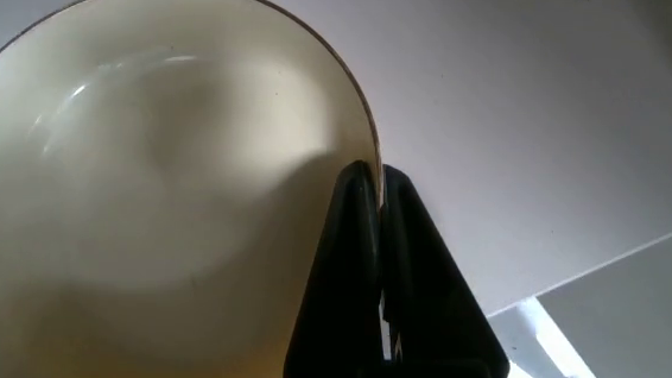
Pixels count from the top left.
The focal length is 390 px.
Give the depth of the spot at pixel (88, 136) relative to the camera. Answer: The camera is 18.5 centimetres from the spot at pixel (88, 136).
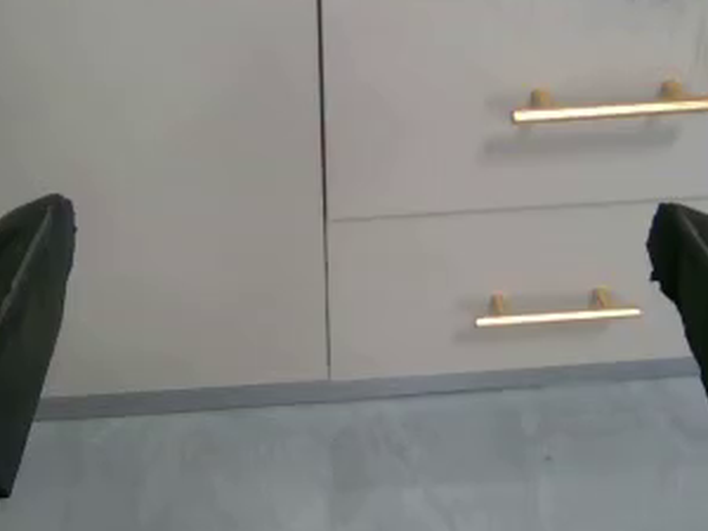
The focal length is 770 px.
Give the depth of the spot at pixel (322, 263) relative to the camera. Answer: The camera is 68.2 centimetres from the spot at pixel (322, 263).
